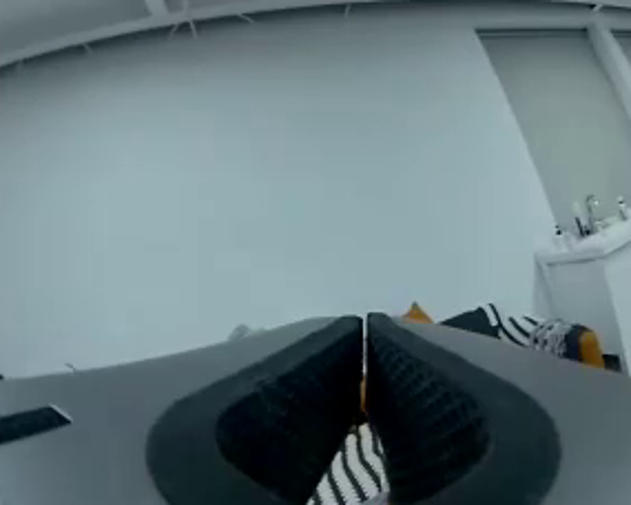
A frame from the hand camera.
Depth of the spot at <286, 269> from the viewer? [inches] 69.2 inches
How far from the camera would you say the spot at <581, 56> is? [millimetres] 2240 millimetres
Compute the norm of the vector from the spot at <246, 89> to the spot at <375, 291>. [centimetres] 137.2 centimetres
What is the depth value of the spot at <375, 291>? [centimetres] 178.0 centimetres
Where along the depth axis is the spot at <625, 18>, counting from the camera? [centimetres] 211.4 centimetres
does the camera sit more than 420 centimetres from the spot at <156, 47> no
